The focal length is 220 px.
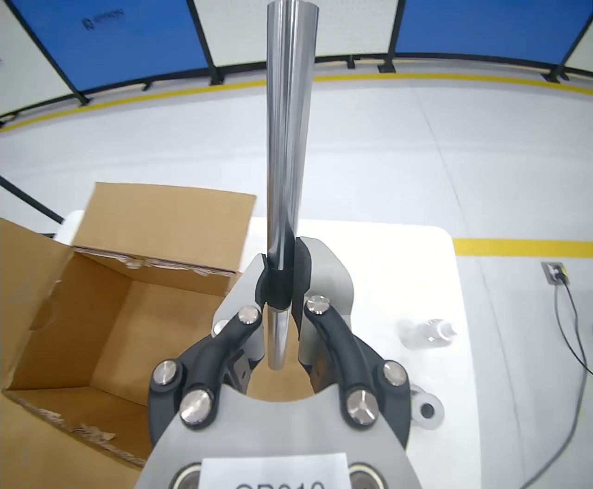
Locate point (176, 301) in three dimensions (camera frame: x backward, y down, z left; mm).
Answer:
(-457, 121, 236)

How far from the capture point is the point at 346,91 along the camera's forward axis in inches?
70.87

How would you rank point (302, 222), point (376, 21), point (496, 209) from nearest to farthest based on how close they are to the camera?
point (302, 222)
point (496, 209)
point (376, 21)

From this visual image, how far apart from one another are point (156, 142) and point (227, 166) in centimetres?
69.8

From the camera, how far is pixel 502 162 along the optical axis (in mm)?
1339

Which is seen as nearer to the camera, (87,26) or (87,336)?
(87,336)

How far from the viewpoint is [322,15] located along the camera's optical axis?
1597 mm

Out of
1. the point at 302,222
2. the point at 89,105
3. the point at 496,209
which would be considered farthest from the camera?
the point at 89,105

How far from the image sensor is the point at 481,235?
3.608 ft

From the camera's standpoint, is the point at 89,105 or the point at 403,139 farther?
the point at 89,105

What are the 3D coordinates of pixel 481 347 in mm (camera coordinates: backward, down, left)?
(-808, 396, -710)

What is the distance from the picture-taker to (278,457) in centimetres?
5.1

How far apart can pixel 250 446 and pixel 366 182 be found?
1.441 meters

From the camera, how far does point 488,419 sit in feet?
2.315

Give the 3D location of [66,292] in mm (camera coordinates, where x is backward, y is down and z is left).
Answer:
(-357, 83, 375)

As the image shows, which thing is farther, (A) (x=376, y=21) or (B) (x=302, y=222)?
(A) (x=376, y=21)

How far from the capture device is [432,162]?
1.382m

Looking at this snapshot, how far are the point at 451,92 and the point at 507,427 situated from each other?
2162 millimetres

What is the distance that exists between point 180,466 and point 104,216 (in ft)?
1.419

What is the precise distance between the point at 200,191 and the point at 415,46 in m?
2.394

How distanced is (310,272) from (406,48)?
2531mm

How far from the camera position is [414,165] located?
1.386 m

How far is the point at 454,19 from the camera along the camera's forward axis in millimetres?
1534
